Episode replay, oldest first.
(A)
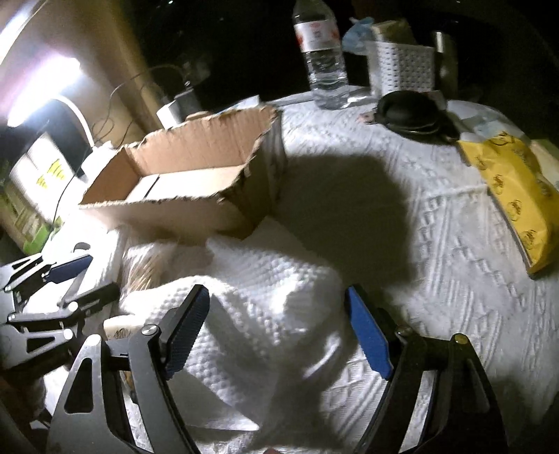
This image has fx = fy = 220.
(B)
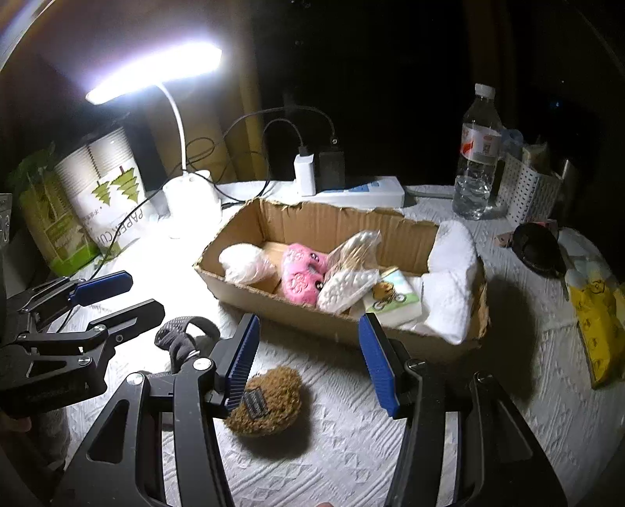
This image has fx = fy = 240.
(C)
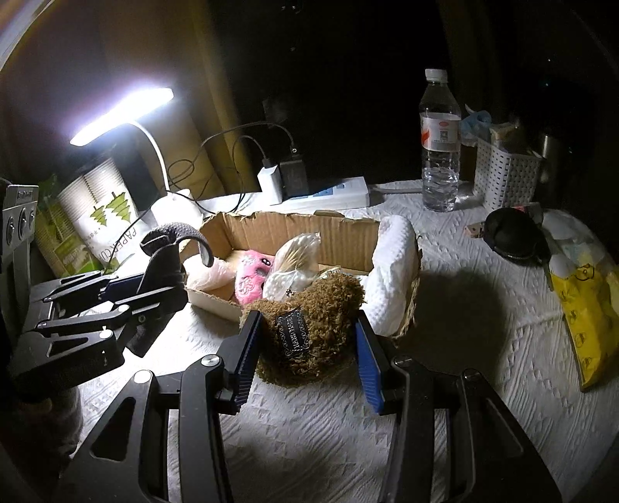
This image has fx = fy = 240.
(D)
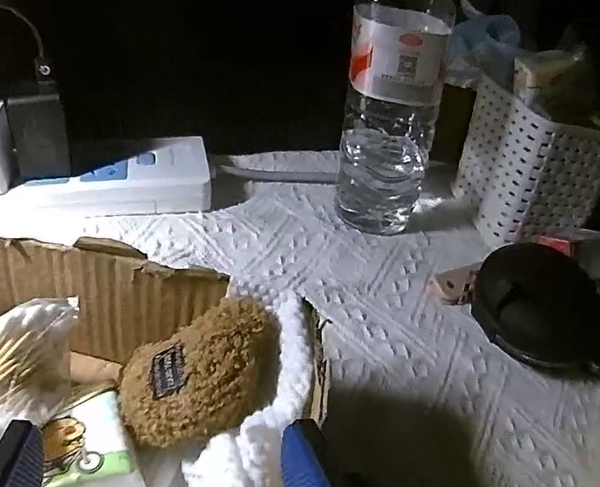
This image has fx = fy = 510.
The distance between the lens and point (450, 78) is 43.8 centimetres.
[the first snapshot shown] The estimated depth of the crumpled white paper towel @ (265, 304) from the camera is 10.3 centimetres.
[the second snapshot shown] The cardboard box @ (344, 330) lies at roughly 17.7 centimetres from the camera.
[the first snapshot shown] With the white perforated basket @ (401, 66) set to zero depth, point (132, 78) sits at 15.7 centimetres.
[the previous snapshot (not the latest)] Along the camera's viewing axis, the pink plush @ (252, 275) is 25.8 centimetres out.
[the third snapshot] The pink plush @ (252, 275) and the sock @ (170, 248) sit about 11.6 centimetres from each other.
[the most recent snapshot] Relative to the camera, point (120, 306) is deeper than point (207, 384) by 4.7 centimetres.
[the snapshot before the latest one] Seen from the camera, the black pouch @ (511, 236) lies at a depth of 21.5 centimetres.
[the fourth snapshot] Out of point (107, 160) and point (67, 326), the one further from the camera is point (107, 160).
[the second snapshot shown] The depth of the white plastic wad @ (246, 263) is 21.8 centimetres.
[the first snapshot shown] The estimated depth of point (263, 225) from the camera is 15.1 centimetres.
